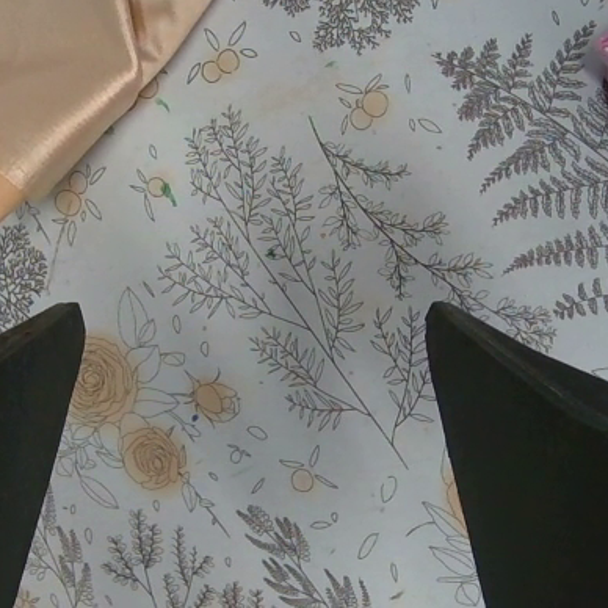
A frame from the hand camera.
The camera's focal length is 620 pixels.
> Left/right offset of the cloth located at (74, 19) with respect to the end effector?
left by 2.7 in
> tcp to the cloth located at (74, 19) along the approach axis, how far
5.2 in
